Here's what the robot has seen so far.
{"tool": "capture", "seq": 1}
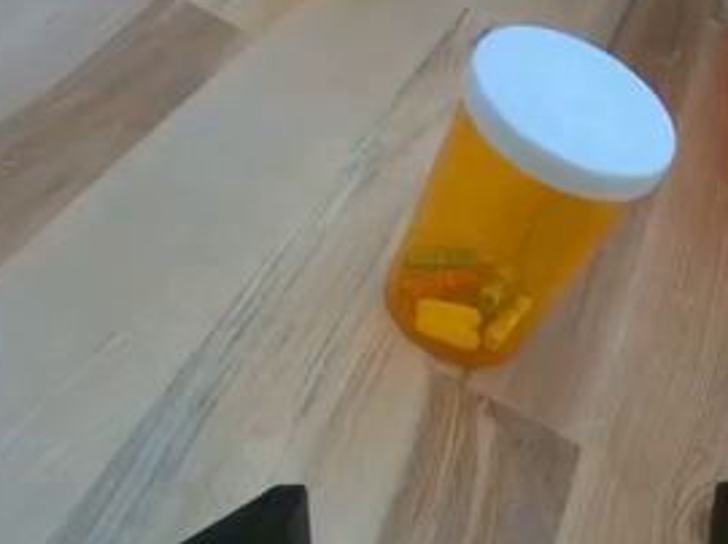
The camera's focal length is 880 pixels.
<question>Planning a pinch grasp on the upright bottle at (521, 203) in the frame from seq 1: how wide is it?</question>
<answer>3.9 cm</answer>
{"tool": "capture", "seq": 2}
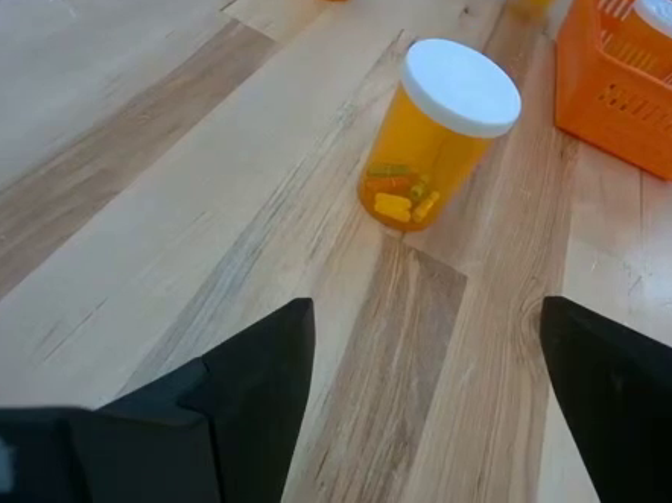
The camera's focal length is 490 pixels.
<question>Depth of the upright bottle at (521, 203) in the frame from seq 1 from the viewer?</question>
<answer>17.1 cm</answer>
